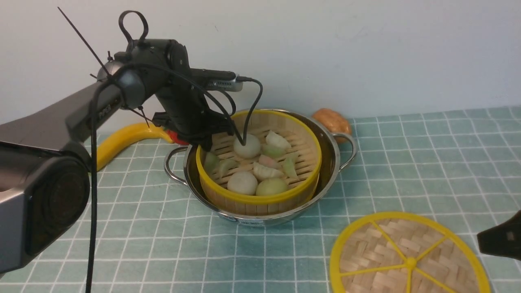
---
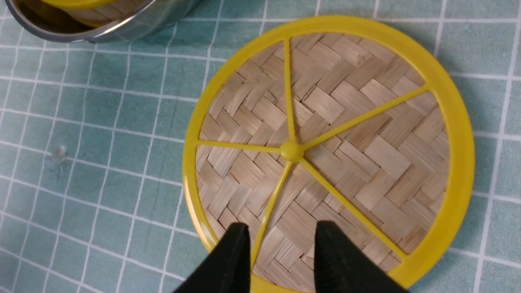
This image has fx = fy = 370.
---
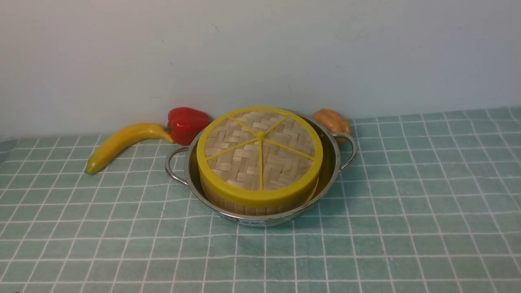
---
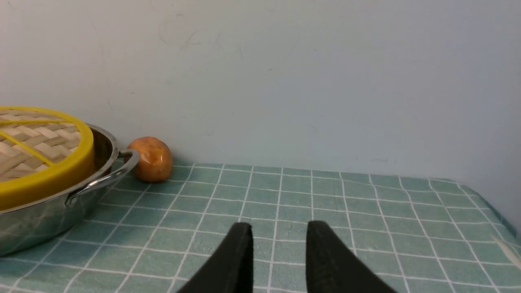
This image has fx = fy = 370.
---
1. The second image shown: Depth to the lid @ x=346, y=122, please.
Around 251 mm
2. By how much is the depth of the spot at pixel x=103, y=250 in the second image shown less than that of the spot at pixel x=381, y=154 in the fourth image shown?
199 mm
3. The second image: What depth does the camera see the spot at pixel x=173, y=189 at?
Around 338 mm
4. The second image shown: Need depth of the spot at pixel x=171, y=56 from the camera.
Around 360 mm
